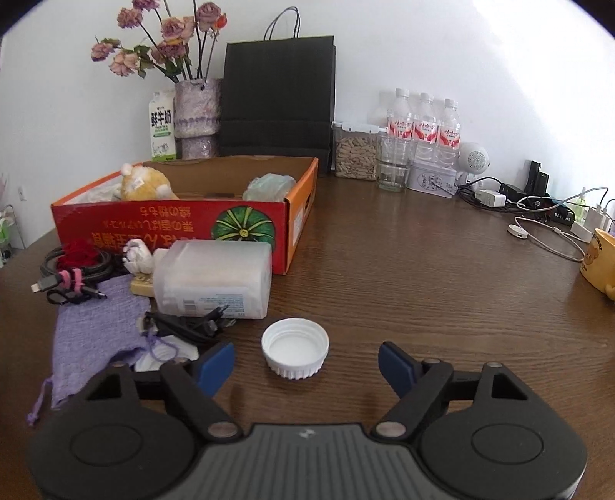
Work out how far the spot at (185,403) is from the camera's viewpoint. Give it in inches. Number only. 2.5
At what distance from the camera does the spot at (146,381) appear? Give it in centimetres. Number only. 7.9
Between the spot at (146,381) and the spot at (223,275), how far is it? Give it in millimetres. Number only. 120
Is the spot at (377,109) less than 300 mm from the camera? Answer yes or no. no
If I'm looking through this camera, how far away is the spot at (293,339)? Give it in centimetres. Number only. 18.0
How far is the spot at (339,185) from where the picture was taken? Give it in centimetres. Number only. 55.1
